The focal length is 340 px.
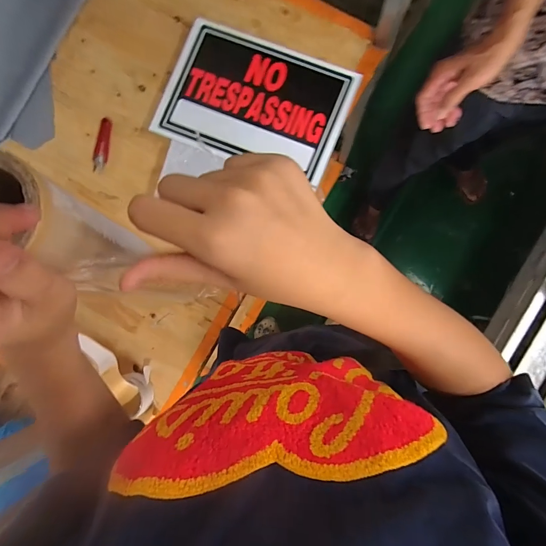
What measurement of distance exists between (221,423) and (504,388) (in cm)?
23.6

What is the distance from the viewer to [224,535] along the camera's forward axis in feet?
0.543

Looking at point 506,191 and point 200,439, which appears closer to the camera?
point 200,439

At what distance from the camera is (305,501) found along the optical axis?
0.179 metres

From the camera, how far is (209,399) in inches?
9.91

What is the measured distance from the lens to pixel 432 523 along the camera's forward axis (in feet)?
0.532

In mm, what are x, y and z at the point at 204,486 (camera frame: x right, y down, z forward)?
(-39, 121, 190)

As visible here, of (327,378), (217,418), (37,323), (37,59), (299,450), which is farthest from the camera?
(37,59)

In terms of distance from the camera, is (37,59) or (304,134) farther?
(37,59)

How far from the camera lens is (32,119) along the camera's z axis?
774mm

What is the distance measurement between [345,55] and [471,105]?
0.315 meters

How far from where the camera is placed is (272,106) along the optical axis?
2.172 ft

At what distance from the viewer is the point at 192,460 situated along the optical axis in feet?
0.663

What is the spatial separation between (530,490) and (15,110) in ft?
3.453

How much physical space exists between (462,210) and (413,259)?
0.940 feet

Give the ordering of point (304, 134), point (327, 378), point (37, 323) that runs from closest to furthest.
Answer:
point (37, 323) < point (327, 378) < point (304, 134)

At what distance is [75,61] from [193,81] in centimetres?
30.1

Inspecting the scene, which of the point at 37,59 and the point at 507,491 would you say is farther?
the point at 37,59

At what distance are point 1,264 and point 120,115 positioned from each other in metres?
0.715

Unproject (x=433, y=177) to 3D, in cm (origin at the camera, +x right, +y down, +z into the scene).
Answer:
(67.1, -39.7, 140.1)

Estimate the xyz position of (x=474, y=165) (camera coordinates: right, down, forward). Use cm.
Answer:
(82.3, -44.0, 137.0)

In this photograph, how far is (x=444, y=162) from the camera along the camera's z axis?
1.378m

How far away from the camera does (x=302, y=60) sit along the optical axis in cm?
67.0
